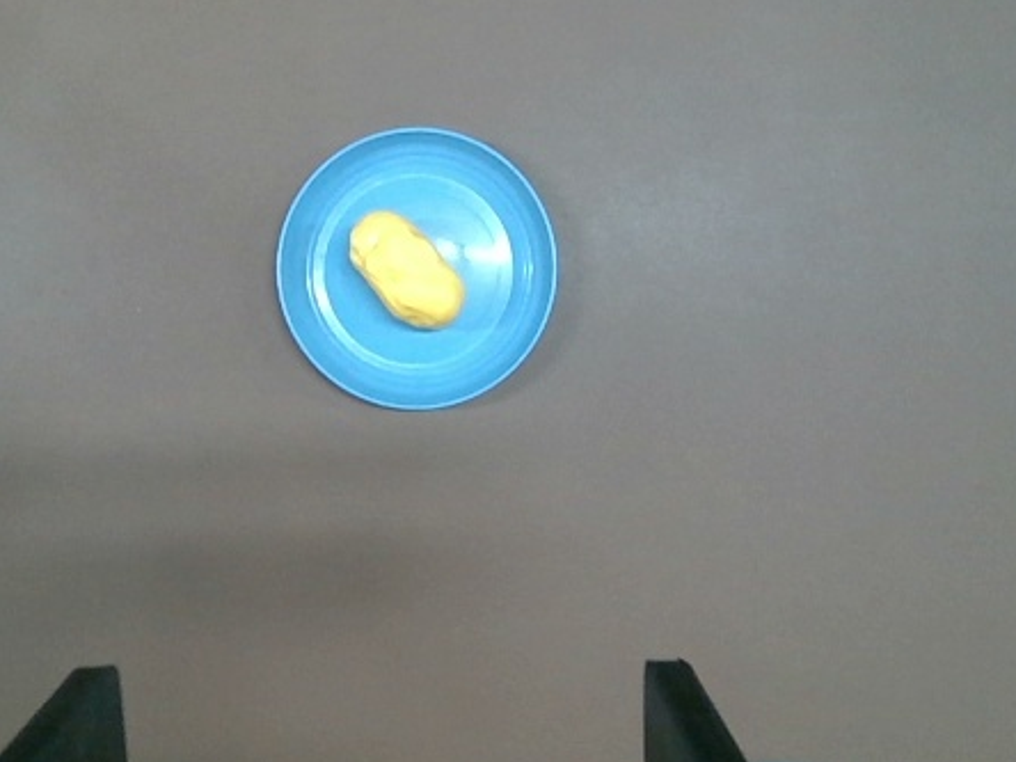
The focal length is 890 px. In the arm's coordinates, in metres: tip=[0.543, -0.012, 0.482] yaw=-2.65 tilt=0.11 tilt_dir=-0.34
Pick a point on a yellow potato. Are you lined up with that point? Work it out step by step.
Yellow potato: at (394, 255)
Going straight down, the gripper lands at: (471, 414)
Gap right in the picture ≈ -0.049 m
Gap up in the picture ≈ 0.112 m
Picture right, in the arm's axes = (cos(yaw), sin(yaw)) = (cos(-2.65), sin(-2.65)) = (-0.882, -0.472)
Picture up, in the arm's axes = (-sin(yaw), cos(yaw)) = (0.472, -0.882)
Move = gap right × picture right + gap up × picture up = -0.049 × (-0.882, -0.472) + 0.112 × (0.472, -0.882) = (0.096, -0.076) m
New position = tip + move = (0.543, -0.012) + (0.096, -0.076) = (0.639, -0.088) m
Length of the move = √(0.096² + (-0.076)²) = 0.122 m
Lined up (within 0.02 m)? 0.122 ≥ 0.02, so no
